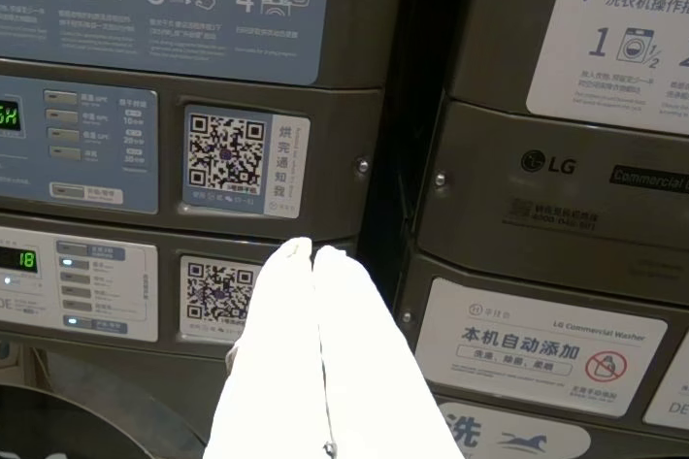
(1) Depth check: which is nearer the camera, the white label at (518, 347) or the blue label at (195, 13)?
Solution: The blue label.
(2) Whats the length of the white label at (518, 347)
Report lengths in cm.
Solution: Around 19.2 cm.
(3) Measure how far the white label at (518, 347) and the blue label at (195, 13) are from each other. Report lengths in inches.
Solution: Around 15.0 in.
